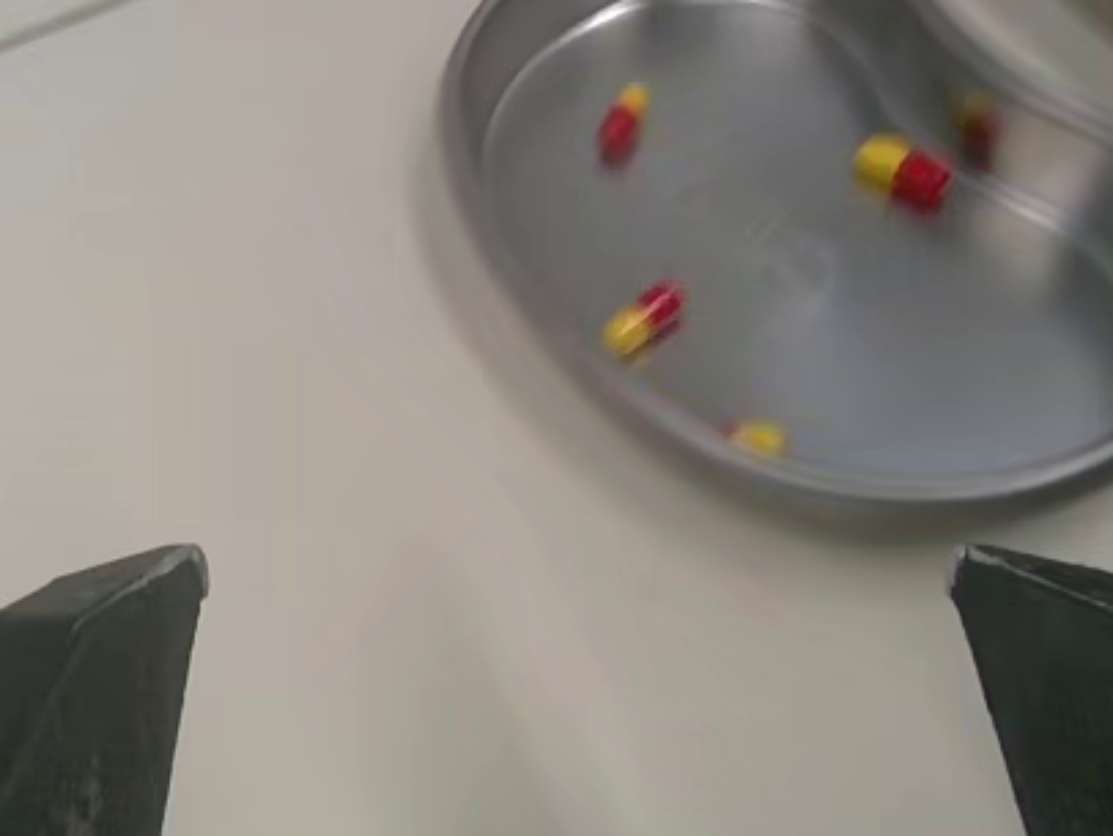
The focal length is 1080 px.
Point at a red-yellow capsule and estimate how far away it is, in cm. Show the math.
Location: (886, 163)
Edges: (863, 148), (944, 193)
Apparent size = sqrt((944 - 863)^2 + (193 - 148)^2) = 93 px
Physical size: about 2.1 cm
Distance = focal length * physical size / apparent size = 1080 * 2.1 / 93 = 24.4 cm
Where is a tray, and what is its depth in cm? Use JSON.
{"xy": [1004, 346], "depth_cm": 21.0}
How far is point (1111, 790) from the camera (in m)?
0.077
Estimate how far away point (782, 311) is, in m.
0.222
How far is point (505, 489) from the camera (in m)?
0.207
